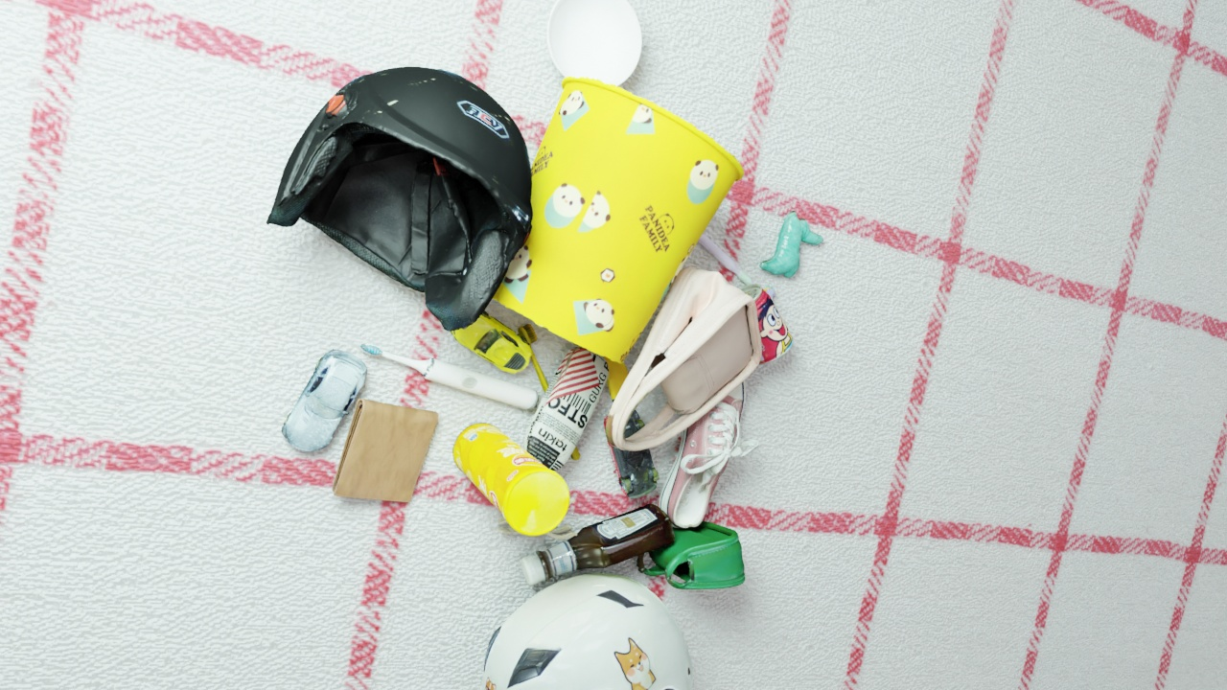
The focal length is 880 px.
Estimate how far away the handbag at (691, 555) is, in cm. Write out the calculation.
Opposite edges: (638, 560), (741, 554)
True size across the view ≈ 13.8 cm
Apparent size = sqrt((741 - 638)^2 + (560 - 554)^2) = 103 px
Depth = focal length * true size / apparent size = 880 * 13.8 / 103 = 117.9 cm
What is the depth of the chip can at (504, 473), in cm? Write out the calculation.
Opposite edges: (455, 441), (562, 521)
True size across the view ≈ 15.1 cm
Apparent size = sqrt((562 - 455)^2 + (521 - 441)^2) = 134 px
Depth = focal length * true size / apparent size = 880 * 15.1 / 134 = 99.2 cm
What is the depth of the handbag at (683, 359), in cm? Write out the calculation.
Opposite edges: (719, 273), (627, 451)
True size across the view ≈ 24.5 cm
Apparent size = sqrt((719 - 627)^2 + (451 - 273)^2) = 200 px
Depth = focal length * true size / apparent size = 880 * 24.5 / 200 = 107.8 cm
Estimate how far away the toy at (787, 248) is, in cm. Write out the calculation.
Opposite edges: (805, 220), (763, 270)
True size across the view ≈ 9.1 cm
Apparent size = sqrt((805 - 763)^2 + (270 - 220)^2) = 65 px
Depth = focal length * true size / apparent size = 880 * 9.1 / 65 = 123.2 cm
